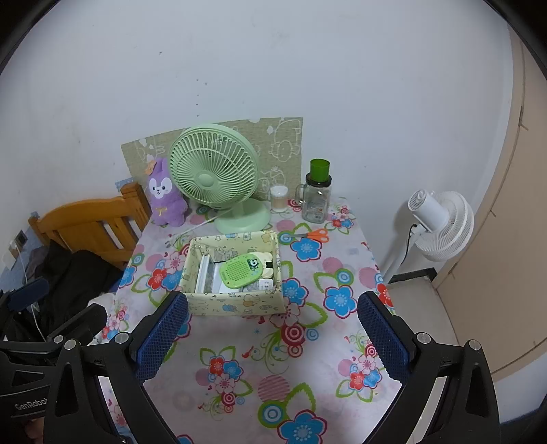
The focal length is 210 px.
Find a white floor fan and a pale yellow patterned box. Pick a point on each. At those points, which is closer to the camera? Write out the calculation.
White floor fan: pixel (445, 216), depth ≈ 56.8 cm
Pale yellow patterned box: pixel (221, 247), depth ≈ 47.6 cm
Compare the depths: 47.6 < 56.8
Answer: pale yellow patterned box
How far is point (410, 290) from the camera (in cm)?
119.1
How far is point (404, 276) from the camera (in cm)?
124.6
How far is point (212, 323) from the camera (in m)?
0.409
